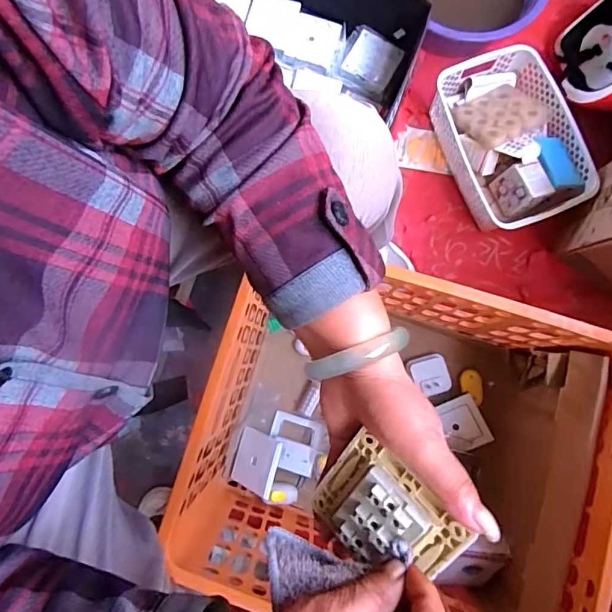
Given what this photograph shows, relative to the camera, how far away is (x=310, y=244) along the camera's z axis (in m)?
0.287

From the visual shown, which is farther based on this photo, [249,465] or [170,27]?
[249,465]

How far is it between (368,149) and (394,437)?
0.216 metres

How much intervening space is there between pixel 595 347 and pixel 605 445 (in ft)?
0.362

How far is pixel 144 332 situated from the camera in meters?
0.327

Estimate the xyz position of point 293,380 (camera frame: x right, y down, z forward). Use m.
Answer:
(-0.023, 0.126, 0.773)

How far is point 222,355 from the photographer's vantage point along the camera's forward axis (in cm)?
52.0

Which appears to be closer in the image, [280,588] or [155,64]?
[155,64]

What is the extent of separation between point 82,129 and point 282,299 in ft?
0.495

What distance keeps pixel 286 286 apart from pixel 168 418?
1.971 feet

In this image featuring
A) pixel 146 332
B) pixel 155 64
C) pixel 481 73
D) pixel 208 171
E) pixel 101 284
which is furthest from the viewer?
pixel 481 73

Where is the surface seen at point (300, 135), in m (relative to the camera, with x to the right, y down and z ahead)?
(-0.004, -0.112, 0.289)

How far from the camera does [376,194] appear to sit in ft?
1.204

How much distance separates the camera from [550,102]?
2.543 feet

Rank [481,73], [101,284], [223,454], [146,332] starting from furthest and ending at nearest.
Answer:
[481,73] > [223,454] > [146,332] > [101,284]

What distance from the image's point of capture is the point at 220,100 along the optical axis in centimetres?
26.9

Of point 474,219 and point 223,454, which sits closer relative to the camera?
point 223,454

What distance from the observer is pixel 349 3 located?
0.730m

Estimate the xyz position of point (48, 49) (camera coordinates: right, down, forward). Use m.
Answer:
(-0.104, -0.104, 0.172)

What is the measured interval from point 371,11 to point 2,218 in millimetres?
742

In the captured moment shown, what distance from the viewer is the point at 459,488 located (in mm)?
262

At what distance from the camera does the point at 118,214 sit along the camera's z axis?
24.9 centimetres

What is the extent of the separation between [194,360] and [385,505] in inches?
22.83
